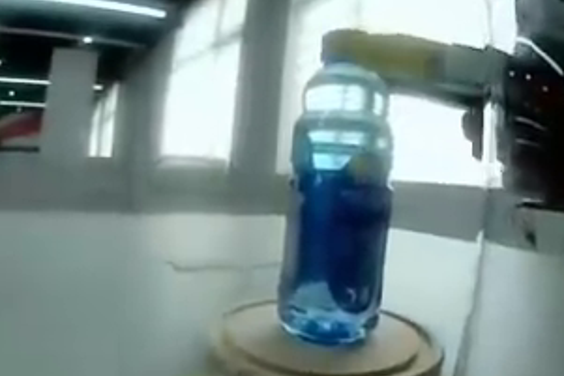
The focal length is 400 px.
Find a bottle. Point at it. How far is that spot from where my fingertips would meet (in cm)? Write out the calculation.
Where the fingertips would meet: pixel (295, 368), depth ≈ 12.4 cm
Bottle: pixel (340, 204), depth ≈ 24.2 cm
Ahead = object depth - fingertip depth = 24.2 - 12.4 = 11.8 cm
Right of the fingertips ≈ 2.5 cm
Down from the fingertips ≈ -5.7 cm
Straight-line distance = √(ahead² + right² + down²) = √(11.8² + 2.5² + (-5.7)²) = 13.3 cm
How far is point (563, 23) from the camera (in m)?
0.211
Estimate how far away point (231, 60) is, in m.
3.028
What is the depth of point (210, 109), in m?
3.255
